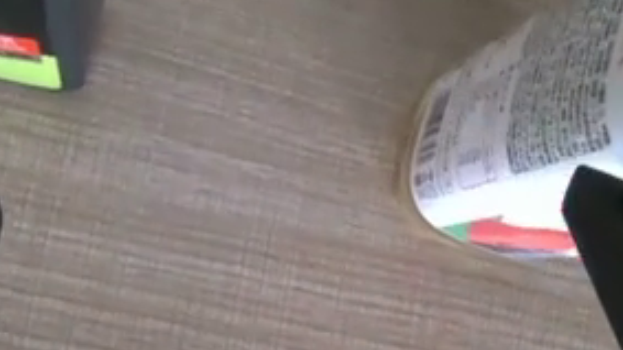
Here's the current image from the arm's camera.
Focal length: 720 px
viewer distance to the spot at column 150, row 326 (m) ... 0.218
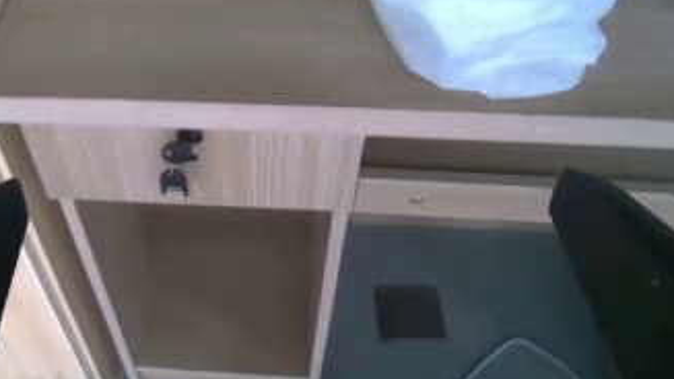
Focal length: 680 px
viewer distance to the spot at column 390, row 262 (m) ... 1.262
